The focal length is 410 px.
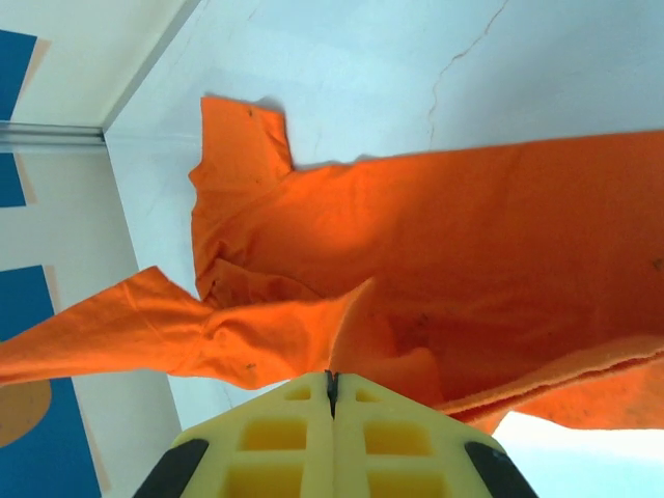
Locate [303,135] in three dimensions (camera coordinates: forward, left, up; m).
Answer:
(0.407, 0.027, 0.114)

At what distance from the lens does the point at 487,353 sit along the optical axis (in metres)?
0.30

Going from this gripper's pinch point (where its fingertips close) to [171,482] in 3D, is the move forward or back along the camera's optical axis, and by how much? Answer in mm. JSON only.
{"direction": "back", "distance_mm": 41}

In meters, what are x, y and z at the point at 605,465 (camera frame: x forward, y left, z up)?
(0.267, -0.182, -0.143)

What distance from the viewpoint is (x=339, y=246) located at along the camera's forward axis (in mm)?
392

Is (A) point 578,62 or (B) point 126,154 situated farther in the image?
(B) point 126,154

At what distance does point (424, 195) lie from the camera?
324 millimetres

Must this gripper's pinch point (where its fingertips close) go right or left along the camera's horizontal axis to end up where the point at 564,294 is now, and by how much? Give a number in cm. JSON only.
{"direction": "right", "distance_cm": 15.3}

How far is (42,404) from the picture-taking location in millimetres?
662

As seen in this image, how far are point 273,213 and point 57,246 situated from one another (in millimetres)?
517

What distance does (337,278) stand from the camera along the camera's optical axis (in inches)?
15.41

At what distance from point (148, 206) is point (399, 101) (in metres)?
0.50

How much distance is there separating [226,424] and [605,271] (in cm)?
26.0

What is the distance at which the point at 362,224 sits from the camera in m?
0.37

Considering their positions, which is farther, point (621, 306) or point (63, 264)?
point (63, 264)

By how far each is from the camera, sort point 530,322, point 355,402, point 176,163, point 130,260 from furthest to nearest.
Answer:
point 130,260 > point 176,163 > point 530,322 > point 355,402

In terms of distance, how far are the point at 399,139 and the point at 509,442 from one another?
25.2 centimetres

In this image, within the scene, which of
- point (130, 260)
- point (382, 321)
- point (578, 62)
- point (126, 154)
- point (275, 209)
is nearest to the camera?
point (578, 62)

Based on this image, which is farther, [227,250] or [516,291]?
[227,250]

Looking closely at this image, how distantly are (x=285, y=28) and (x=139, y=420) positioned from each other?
718 millimetres

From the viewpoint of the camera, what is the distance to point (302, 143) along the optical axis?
16.11 inches

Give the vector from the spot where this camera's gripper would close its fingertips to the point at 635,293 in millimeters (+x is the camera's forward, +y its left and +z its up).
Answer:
(145, -179, 8)

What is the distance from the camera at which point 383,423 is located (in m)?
0.07

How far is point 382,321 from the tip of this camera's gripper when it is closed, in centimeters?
25.8

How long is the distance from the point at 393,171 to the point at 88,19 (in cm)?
45.7

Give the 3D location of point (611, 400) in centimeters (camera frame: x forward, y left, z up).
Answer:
(24.6, -17.2, -9.3)

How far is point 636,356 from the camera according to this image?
0.23 meters
